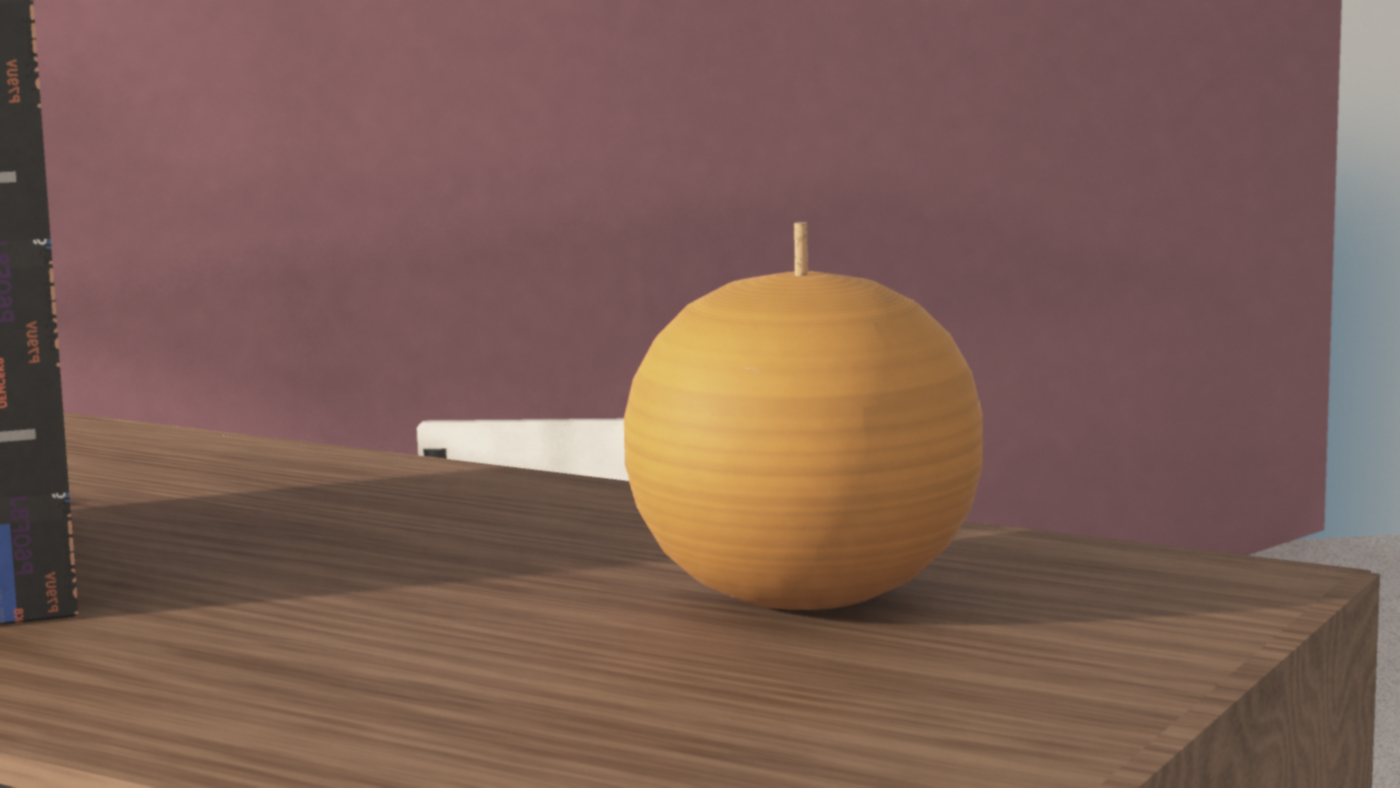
Prompt: Less than 0.47 metres from the camera: is that where point column 134, row 452 is?
Response: no

Prompt: What's the range from the camera to point column 471, row 541?
Response: roughly 0.51 metres

Prompt: What depth does the camera see point column 1049, row 416 at?
Response: roughly 4.75 metres

Prompt: Depth check: which is nearer the camera, point column 893, row 351 or point column 1274, row 3?
Response: point column 893, row 351

Prompt: Hey, which is nearer the camera, point column 64, row 347 or point column 1079, row 502?
Response: point column 64, row 347

Prompt: Can you measure point column 1079, row 502 to point column 64, row 347?
Response: roughly 2.36 metres

